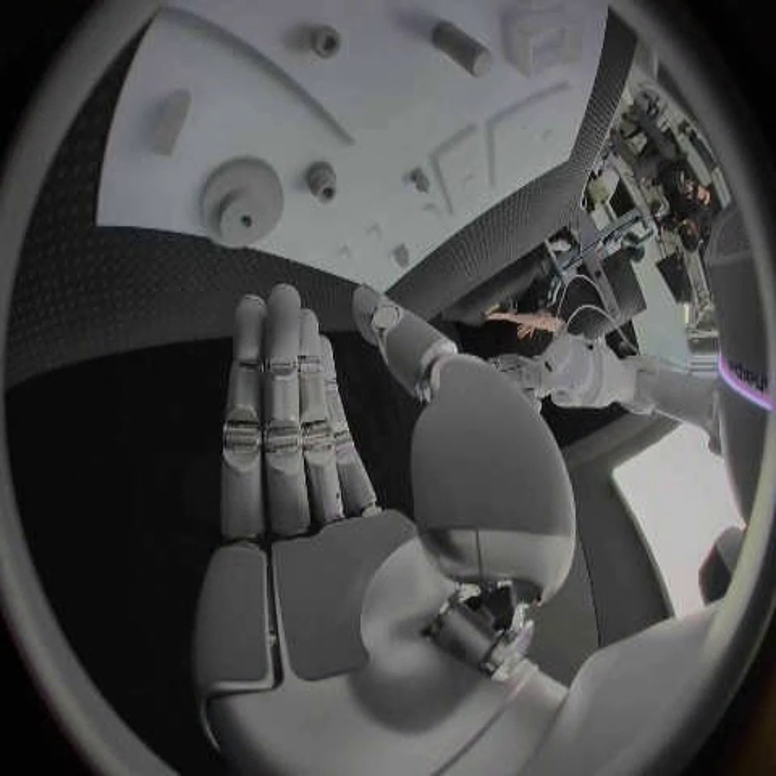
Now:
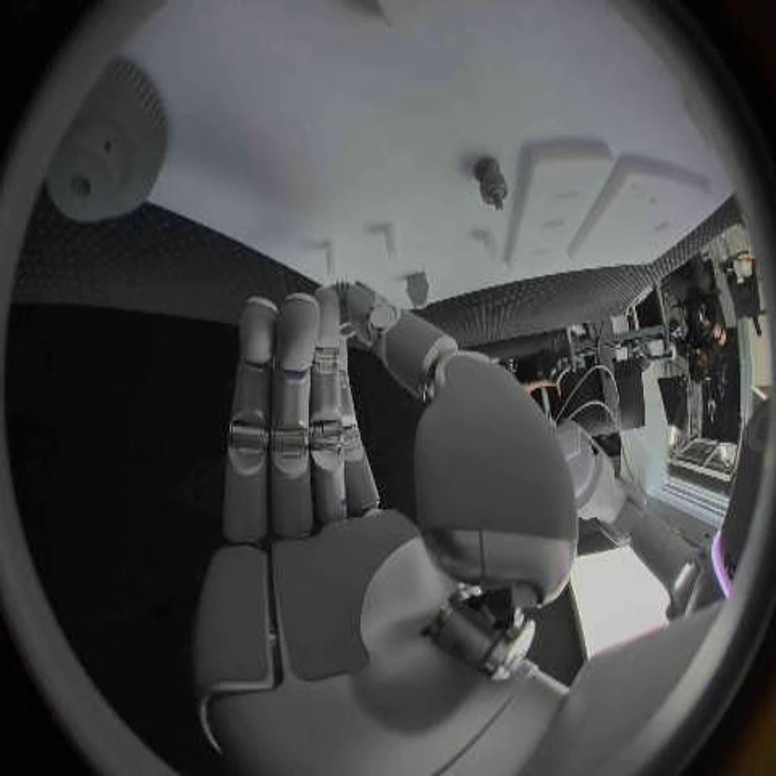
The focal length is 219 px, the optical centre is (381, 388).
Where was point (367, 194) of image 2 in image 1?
[362, 214]
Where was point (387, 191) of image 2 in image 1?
[371, 208]
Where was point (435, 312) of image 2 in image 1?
[423, 271]
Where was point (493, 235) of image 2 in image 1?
[435, 203]
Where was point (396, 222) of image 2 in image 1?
[379, 221]
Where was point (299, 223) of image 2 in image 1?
[329, 241]
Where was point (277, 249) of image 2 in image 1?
[316, 261]
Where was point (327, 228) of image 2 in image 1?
[343, 239]
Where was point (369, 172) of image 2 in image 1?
[361, 203]
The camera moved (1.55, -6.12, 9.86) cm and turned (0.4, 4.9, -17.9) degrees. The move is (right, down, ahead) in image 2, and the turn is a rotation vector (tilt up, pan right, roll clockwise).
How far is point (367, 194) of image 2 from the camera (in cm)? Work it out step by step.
Match in image 1: (362, 214)
Lens distortion: too large to triangulate
Depth by eye ≈ 9.9 cm
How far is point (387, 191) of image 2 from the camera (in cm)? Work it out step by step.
Match in image 1: (371, 208)
Lens distortion: too large to triangulate
Depth by eye ≈ 9.8 cm
